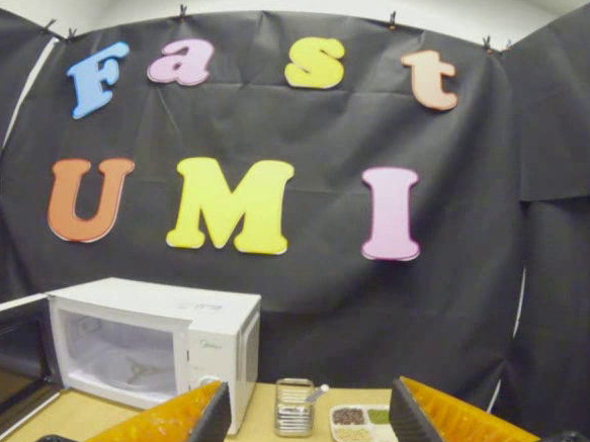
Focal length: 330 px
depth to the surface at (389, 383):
750 mm.
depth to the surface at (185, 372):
477 mm.
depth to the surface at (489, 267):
775 mm.
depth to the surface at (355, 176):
846 mm.
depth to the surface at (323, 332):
780 mm.
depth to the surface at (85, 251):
817 mm.
